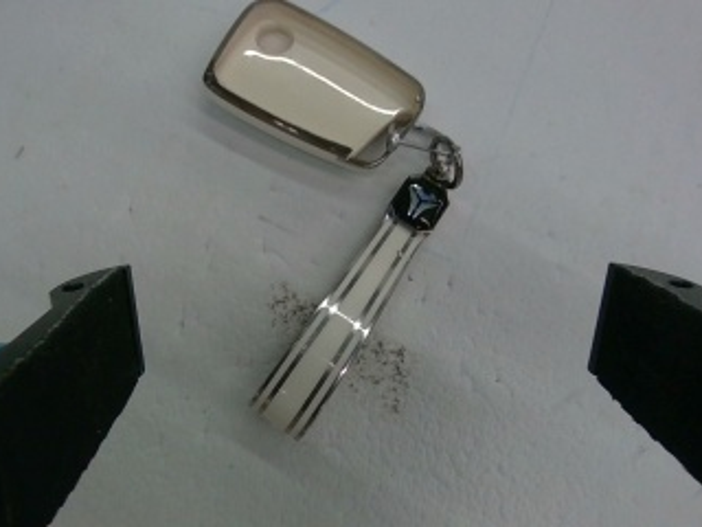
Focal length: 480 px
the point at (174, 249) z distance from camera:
5.9 inches
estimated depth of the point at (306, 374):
5.7 inches
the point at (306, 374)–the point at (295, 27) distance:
4.3 inches
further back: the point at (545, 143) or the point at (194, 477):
the point at (545, 143)
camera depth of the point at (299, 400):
5.5 inches
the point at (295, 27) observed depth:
5.9 inches
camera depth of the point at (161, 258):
5.8 inches
